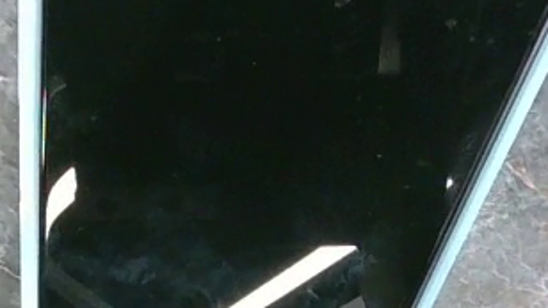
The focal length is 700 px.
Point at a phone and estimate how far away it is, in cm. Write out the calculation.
Position in the image: (282, 148)
Endpoints: (20, 171), (499, 171)
Apparent size = 499 - 20 = 479 px
Actual size ≈ 8.0 cm
Distance = focal length · actual size / apparent size = 700 · 8.0 / 479 = 11.7 cm
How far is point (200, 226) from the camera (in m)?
0.122
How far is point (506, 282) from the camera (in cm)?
14.0
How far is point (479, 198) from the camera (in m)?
0.119
